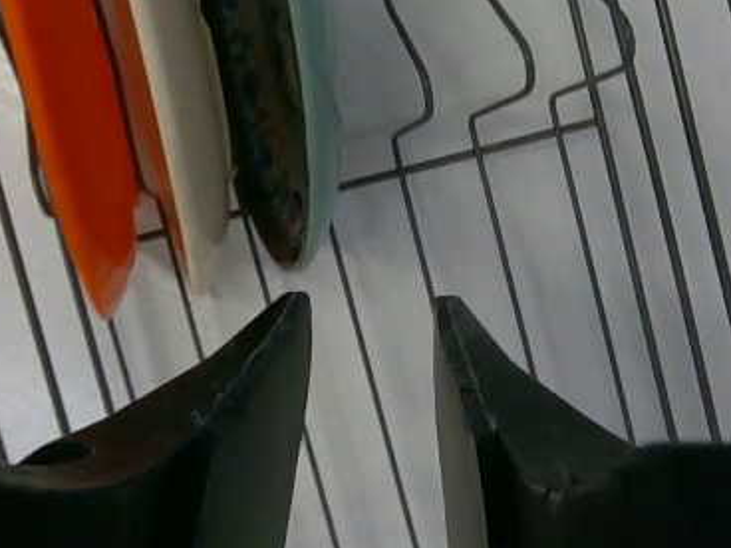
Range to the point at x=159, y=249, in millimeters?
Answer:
318mm.
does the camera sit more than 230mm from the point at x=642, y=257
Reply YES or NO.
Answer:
YES.
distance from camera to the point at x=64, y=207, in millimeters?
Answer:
186mm.
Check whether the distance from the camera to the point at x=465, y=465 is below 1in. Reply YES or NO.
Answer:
NO.
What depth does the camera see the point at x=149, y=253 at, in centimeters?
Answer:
31.9cm.
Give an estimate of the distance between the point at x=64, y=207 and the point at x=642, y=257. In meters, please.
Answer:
0.217m.
